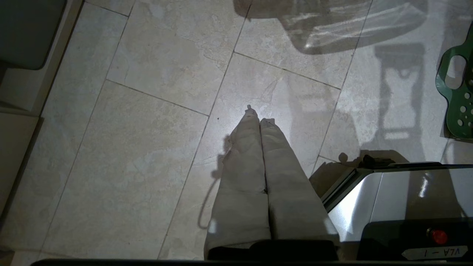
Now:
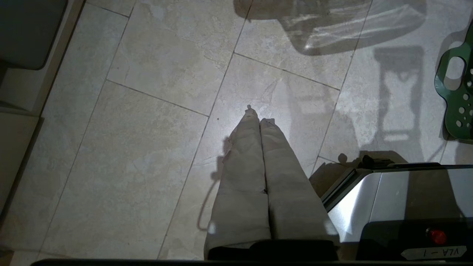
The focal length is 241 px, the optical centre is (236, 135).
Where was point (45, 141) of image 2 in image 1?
[45, 141]
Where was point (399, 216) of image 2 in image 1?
[399, 216]
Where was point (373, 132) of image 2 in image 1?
[373, 131]
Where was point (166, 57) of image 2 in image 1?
[165, 56]
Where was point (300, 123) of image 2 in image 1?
[301, 123]
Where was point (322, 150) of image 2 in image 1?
[322, 149]
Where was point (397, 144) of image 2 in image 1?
[398, 143]
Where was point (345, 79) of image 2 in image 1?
[346, 78]
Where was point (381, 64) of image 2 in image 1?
[381, 62]
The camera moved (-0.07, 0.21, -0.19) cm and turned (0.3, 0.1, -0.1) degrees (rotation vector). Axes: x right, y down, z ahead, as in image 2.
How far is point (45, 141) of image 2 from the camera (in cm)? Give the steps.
In image 1: (45, 141)
Lens distortion: small
With the camera's turn undone = (45, 141) rotated by (-0.3, -0.1, 0.1) degrees = (44, 142)
Shift in x = 44 - 45 = -1 px, too small to triangulate
Estimated depth: about 73.1 cm
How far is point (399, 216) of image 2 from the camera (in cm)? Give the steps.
In image 1: (399, 216)
Lens distortion: small
With the camera's turn undone = (399, 216) rotated by (-0.3, -0.1, 0.1) degrees = (399, 218)
Shift in y = 218 - 216 = 2 px, too small to triangulate
Estimated depth: about 44.5 cm
